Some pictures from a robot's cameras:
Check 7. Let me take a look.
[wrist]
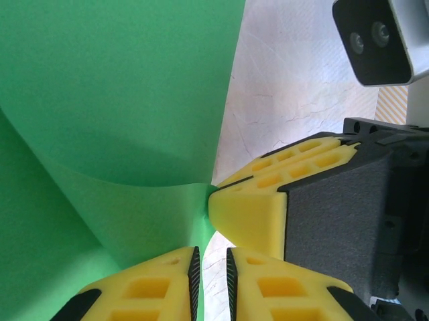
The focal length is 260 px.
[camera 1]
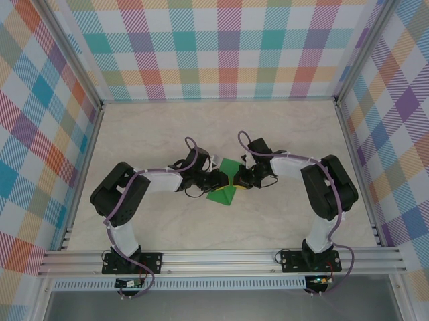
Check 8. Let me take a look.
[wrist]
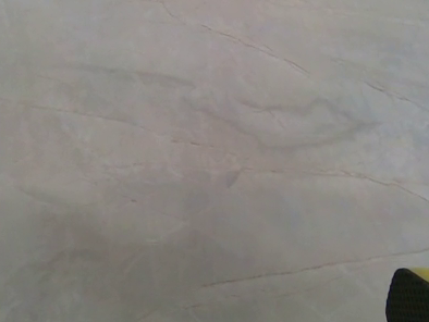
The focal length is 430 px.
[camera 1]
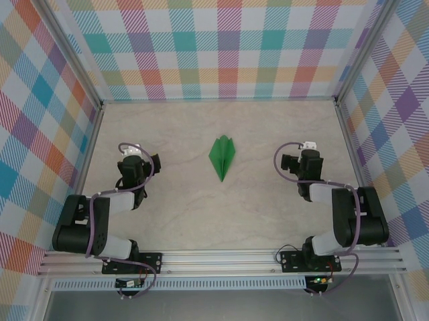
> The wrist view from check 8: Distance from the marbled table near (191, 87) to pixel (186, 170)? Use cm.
5.3 cm
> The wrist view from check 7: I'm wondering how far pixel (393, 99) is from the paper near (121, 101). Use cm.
58.6 cm
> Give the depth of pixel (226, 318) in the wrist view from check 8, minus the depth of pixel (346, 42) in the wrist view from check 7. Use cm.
3.8 cm
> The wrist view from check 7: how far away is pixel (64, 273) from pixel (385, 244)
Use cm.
11.6 cm
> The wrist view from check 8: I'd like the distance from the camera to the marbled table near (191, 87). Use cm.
23.1 cm
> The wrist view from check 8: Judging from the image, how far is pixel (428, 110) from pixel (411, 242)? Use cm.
8.3 cm
